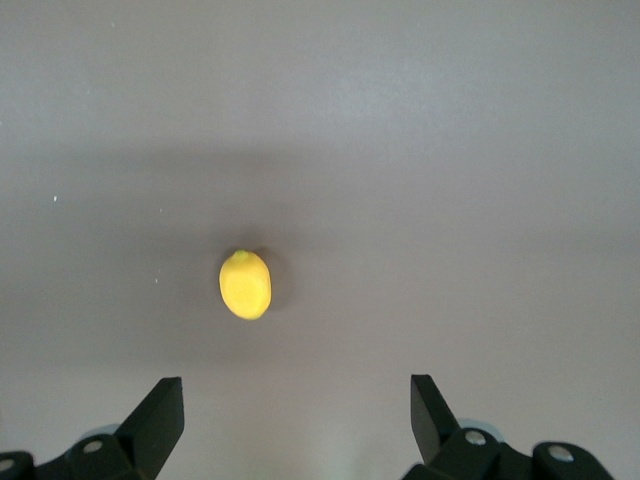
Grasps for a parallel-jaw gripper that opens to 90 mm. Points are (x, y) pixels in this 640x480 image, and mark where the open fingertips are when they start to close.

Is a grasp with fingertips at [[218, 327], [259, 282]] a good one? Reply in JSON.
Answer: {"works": false, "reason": "finger_hits_object"}

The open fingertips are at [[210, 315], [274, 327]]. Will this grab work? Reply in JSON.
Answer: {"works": false, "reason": "misses"}

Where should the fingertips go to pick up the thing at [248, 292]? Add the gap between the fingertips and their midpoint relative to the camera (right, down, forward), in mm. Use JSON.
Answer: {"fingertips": [[217, 285], [279, 278]], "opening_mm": 80, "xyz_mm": [-94, 52, 493]}

